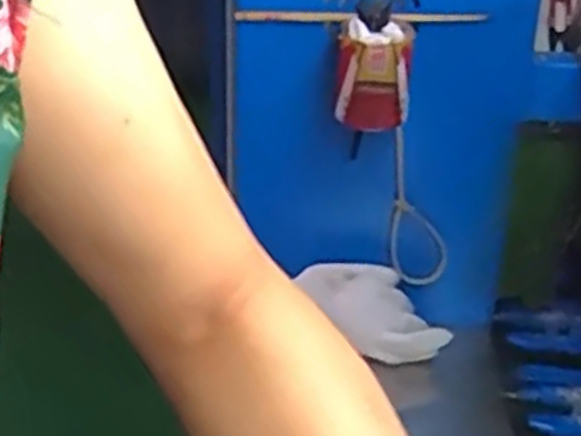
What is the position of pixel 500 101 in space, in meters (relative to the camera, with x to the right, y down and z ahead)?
(0.204, -0.113, 0.867)

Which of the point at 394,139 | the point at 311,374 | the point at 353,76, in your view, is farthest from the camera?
the point at 394,139

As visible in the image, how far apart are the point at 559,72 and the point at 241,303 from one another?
573mm

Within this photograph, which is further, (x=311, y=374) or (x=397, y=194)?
(x=397, y=194)

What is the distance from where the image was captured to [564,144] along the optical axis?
948mm

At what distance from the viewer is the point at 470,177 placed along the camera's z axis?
2.987ft

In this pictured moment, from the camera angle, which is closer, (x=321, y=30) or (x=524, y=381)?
(x=321, y=30)

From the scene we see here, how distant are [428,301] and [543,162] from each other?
0.659 ft

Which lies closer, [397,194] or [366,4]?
[366,4]

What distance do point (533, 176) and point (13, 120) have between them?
809 millimetres

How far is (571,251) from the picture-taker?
1000 mm

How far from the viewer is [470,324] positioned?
3.096 feet

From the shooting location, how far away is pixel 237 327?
0.37 metres

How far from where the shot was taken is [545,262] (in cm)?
102.1

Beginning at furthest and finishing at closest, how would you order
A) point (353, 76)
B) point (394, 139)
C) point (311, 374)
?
1. point (394, 139)
2. point (353, 76)
3. point (311, 374)

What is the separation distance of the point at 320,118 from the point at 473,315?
0.26 m

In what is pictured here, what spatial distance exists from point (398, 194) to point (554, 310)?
0.28m

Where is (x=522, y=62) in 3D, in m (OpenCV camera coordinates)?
(0.221, -0.148, 0.843)

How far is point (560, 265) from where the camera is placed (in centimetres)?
101.2

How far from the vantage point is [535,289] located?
1041 millimetres

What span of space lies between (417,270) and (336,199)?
119 millimetres

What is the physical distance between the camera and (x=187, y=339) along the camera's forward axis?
37.7cm

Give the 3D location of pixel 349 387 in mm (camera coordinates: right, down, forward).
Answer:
(24, 67, 365)
